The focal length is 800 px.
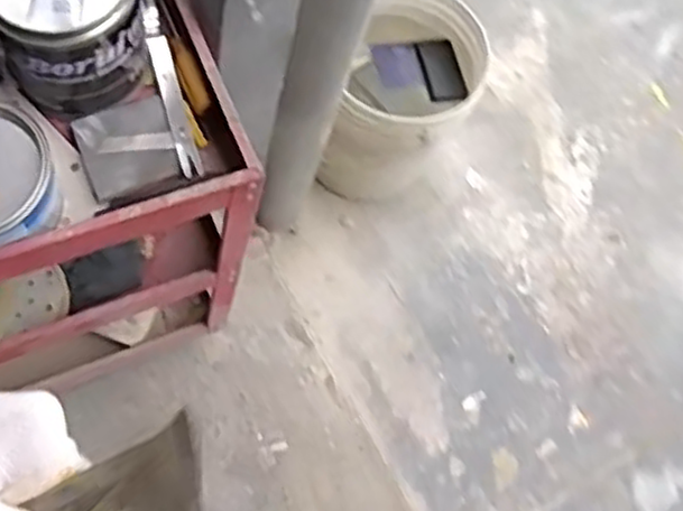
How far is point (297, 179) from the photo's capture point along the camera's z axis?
1.375 m

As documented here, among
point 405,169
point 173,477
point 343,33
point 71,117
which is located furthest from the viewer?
point 405,169

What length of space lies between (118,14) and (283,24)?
0.229 m

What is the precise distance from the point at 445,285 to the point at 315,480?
461 millimetres

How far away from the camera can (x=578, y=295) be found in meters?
1.671

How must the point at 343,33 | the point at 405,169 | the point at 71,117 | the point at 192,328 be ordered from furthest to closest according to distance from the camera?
the point at 405,169 → the point at 192,328 → the point at 343,33 → the point at 71,117

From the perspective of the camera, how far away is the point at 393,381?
60.25 inches

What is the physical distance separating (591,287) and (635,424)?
27.2cm

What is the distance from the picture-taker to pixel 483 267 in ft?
5.413

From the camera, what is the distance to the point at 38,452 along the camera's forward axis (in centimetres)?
32.3

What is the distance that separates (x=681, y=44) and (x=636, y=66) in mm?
135

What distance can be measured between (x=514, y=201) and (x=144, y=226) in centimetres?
108.9

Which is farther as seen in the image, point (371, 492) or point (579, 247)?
point (579, 247)

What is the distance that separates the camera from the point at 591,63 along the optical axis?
1.865 meters

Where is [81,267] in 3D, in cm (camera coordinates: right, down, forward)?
(-35.7, 1.6, 105.7)

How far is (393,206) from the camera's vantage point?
5.464 ft

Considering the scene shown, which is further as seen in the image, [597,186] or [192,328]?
[597,186]

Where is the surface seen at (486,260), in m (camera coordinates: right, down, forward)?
(0.282, 0.004, 1.657)

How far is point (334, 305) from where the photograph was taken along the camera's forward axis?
1.579 m

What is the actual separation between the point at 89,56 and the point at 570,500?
1.176 metres

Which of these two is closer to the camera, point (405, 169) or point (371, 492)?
point (371, 492)

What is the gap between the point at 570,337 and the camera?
162.8 centimetres

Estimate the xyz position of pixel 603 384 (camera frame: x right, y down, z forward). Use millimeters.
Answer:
(478, 233, 1589)
